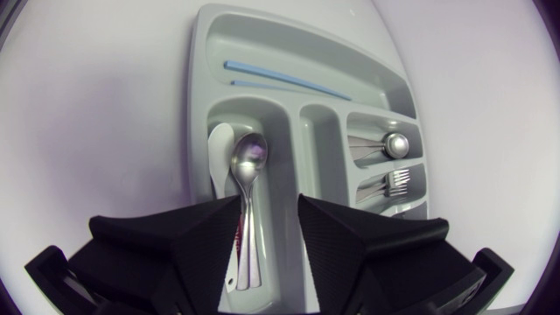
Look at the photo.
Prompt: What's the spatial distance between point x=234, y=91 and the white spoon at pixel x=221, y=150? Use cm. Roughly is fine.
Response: 4 cm

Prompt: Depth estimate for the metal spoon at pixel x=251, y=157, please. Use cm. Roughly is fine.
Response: 14 cm

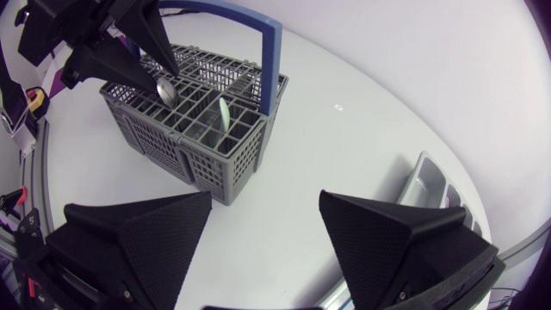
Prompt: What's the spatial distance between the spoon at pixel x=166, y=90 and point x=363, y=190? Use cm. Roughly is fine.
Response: 31 cm

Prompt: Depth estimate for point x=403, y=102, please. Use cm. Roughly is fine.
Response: 52 cm

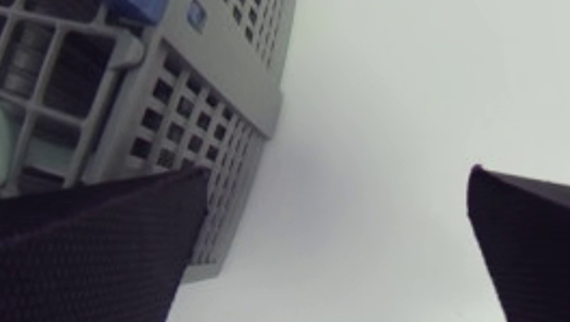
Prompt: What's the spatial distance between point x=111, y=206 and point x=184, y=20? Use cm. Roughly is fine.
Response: 5 cm

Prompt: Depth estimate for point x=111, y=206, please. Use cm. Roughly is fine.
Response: 7 cm

